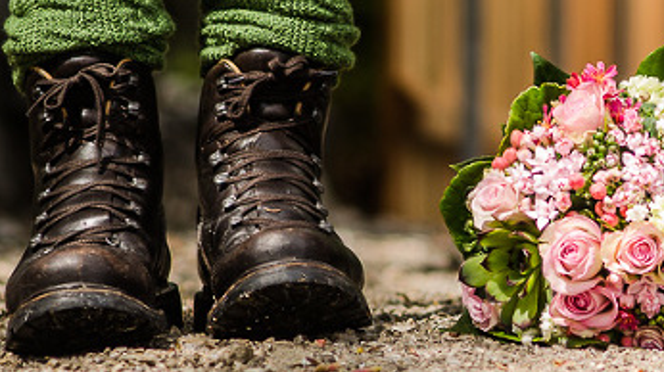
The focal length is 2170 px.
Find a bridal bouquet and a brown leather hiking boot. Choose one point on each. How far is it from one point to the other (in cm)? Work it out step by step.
Bridal bouquet: at (634, 209), depth: about 139.7 cm
Brown leather hiking boot: at (91, 211), depth: about 136.7 cm
Gap in the image plane: about 34.2 cm
Depth gap = 139.7 - 136.7 = 3.0 cm
Total distance = sqrt(gap in the image plane^2 + depth gap^2) = sqrt(34.2^2 + 3.0^2) = 34.3 cm
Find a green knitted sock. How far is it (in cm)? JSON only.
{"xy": [85, 14], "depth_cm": 136.4}
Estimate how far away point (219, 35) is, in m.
1.41
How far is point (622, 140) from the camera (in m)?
1.41
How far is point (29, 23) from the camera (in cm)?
136.9
